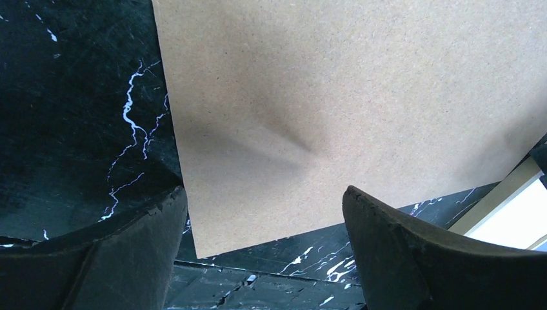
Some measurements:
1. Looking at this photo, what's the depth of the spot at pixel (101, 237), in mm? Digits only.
78
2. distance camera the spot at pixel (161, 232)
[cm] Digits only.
11.3
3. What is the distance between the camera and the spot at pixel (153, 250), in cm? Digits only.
10.5
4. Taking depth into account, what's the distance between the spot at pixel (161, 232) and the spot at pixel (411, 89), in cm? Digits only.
14.5
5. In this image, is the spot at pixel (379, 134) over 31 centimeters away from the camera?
no
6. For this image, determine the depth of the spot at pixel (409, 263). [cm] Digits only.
7.9
